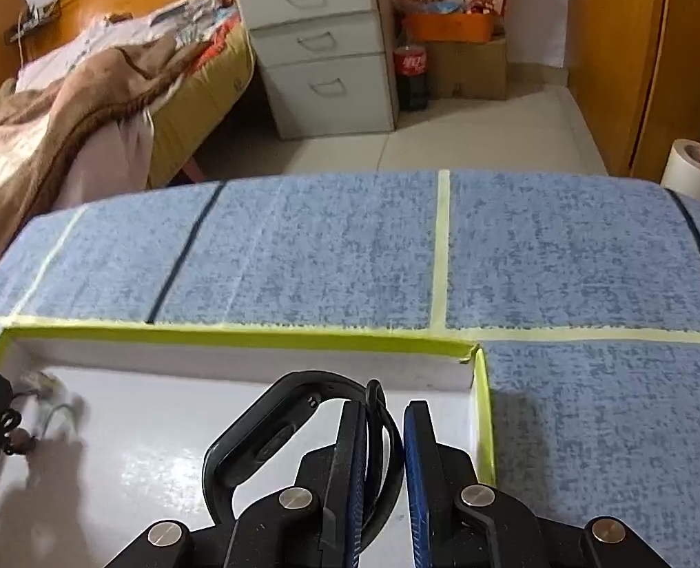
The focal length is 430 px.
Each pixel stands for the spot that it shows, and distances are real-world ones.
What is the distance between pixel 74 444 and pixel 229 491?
0.127 metres

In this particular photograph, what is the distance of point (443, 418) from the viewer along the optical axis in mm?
156

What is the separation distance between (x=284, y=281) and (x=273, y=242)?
31mm

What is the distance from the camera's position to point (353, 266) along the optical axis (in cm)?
21.5

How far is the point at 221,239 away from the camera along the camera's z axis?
252mm

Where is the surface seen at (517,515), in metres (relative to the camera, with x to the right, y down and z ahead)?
(0.028, 0.040, 0.061)

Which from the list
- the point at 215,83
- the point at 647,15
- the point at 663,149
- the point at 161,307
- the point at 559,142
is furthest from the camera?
the point at 559,142

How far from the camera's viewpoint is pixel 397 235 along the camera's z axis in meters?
0.224

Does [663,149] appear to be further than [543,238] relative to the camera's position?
Yes

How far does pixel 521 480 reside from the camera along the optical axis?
13.4 cm

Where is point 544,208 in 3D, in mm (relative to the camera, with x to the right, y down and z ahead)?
(109, -44, 220)

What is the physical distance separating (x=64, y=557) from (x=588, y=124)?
1473 millimetres

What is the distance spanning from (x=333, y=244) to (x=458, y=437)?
0.122 m

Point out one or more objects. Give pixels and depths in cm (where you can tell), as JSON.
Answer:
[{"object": "black wristband", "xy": [260, 439], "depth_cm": 11.7}, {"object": "black hair tie", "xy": [5, 432]}]

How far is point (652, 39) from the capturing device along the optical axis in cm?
56.5

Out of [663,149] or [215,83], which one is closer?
[663,149]

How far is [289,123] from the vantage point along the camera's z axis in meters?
1.293

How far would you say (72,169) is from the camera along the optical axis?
0.594 m
